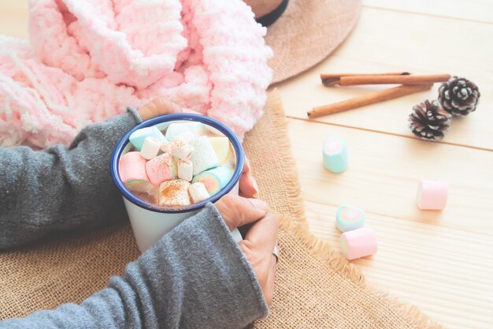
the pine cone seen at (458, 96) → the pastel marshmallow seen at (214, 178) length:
24.7 cm.
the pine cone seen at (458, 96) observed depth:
70.1 cm.
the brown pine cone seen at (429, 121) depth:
69.2 cm.
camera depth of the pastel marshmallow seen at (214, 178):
56.4 cm.
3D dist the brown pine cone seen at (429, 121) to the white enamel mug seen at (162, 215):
25.3 cm.
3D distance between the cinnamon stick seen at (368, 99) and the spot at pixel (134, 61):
20.5 cm.
